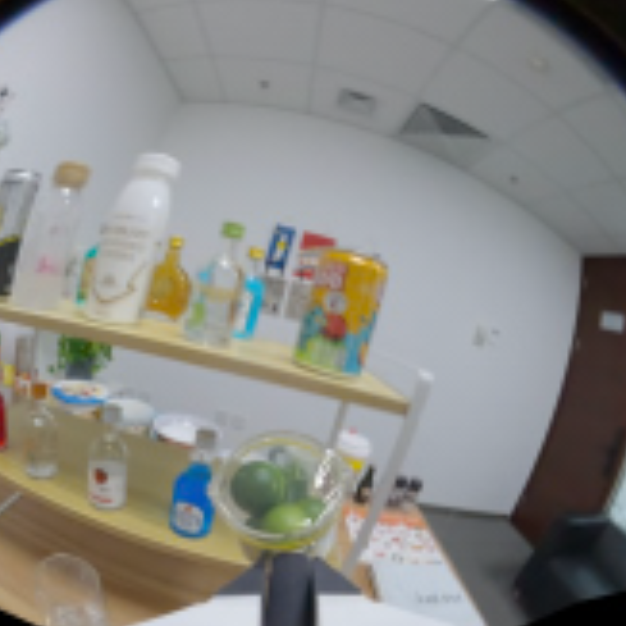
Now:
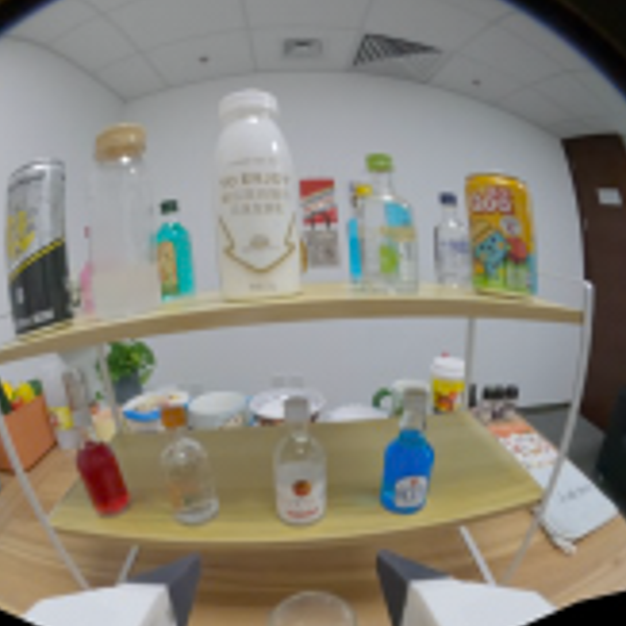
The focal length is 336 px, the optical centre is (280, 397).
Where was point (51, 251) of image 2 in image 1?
[9, 243]
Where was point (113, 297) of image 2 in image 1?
[25, 291]
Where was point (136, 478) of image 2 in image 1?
[20, 434]
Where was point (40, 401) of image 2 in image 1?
out of view
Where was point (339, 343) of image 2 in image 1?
[290, 398]
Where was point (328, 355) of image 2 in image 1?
[276, 406]
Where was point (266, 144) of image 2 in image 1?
[143, 204]
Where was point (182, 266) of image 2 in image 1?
hidden
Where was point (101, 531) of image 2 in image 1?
out of view
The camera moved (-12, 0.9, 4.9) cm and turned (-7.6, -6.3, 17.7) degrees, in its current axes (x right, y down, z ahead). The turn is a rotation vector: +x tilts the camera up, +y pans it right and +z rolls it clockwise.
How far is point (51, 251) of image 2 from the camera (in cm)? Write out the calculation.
Match in image 1: (9, 243)
Lens distortion: too large to triangulate
Depth ≈ 18.5 cm
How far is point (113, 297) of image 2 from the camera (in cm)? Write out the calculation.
Match in image 1: (25, 291)
Lens distortion: too large to triangulate
Depth ≈ 18.9 cm
